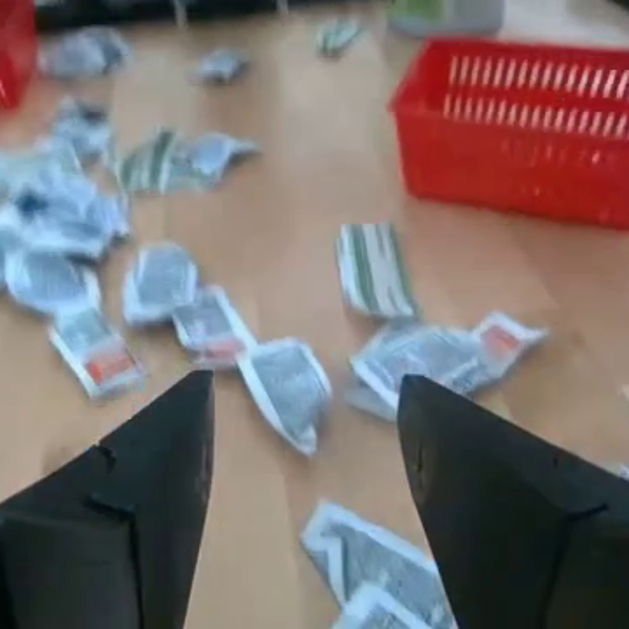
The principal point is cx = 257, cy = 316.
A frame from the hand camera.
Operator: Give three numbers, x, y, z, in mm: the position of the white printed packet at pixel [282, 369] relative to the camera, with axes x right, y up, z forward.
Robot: (10, -22, 242)
